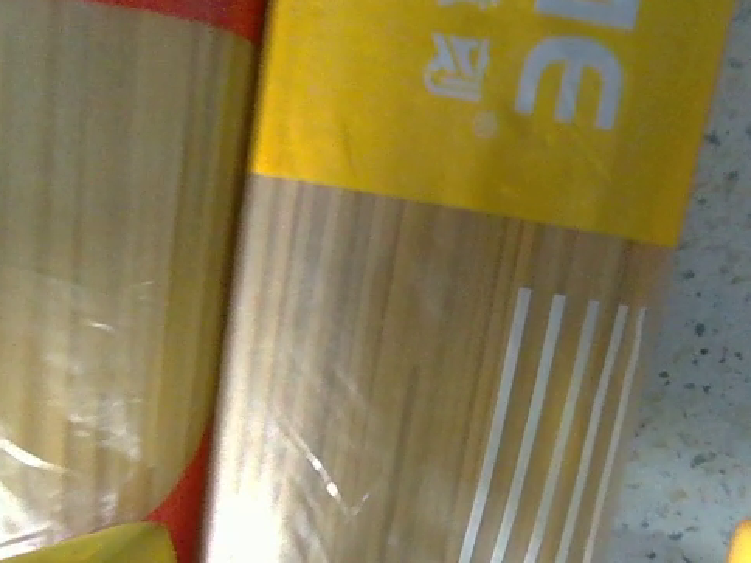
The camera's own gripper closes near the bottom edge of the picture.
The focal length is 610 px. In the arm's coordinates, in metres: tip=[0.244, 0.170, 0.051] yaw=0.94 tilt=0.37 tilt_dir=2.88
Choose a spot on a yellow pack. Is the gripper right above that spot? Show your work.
Yellow pack: pixel (453, 385)
Spot straight below the gripper: (459, 516)
Gap right in the image ≈ 0.000 m
Gap up in the image ≈ 0.024 m
Image right, in the arm's axes = (cos(yaw), sin(yaw)) = (cos(0.94), sin(0.94)) = (0.590, 0.808)
Image up, in the arm's axes = (-sin(yaw), cos(yaw)) = (-0.808, 0.590)
Move = gap right × image right + gap up × image up = 0.000 × (0.590, 0.808) + 0.024 × (-0.808, 0.590) = (-0.019, 0.014) m
Target = tip + move = (0.244, 0.170) + (-0.019, 0.014) = (0.225, 0.184) m
Distance to move = √((-0.019)² + 0.014²) = 0.024 m
Lined up (within 0.02 m)? 0.024 ≥ 0.02, so no
